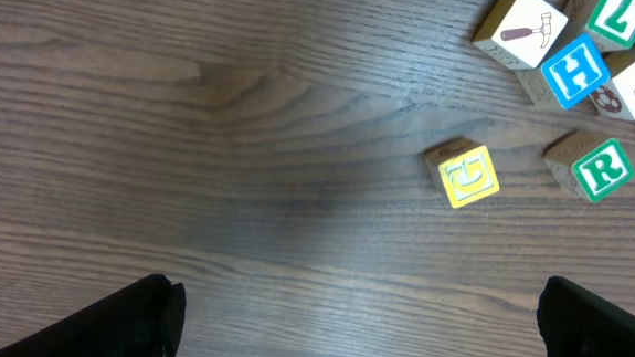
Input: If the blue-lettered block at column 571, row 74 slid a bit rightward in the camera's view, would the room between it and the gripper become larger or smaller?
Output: Larger.
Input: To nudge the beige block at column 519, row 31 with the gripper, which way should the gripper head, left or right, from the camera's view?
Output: Right.
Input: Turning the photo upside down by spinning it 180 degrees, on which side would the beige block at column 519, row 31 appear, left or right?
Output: Left.
